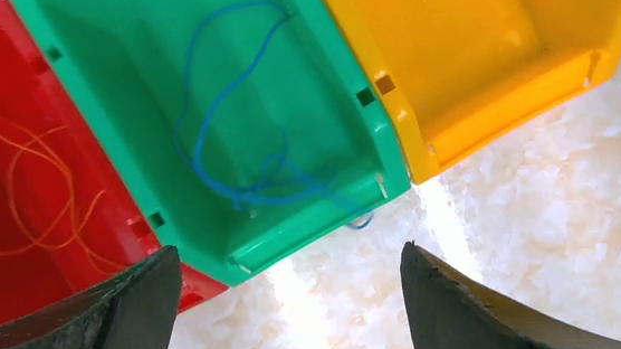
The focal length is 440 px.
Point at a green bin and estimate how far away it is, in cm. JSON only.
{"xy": [115, 8], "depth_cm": 23.6}
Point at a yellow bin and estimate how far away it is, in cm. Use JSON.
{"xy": [477, 25], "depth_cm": 25.7}
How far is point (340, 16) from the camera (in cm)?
18.8
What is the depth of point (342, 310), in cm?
29.2
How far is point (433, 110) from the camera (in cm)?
26.7
